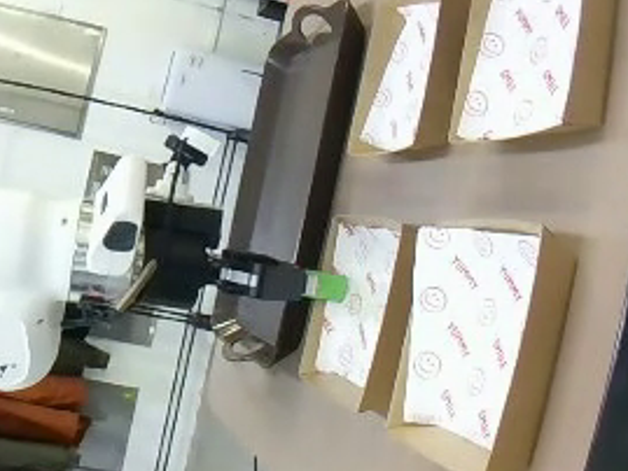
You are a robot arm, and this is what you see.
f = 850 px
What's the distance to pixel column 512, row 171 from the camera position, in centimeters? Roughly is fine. Approximately 55 cm.
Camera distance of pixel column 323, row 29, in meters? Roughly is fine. Approximately 0.97 m.
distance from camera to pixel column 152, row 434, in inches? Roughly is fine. Approximately 169 in.
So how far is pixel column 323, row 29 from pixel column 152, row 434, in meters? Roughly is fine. Approximately 3.67 m.
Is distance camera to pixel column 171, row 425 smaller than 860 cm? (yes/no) Yes.
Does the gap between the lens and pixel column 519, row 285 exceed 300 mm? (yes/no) Yes.
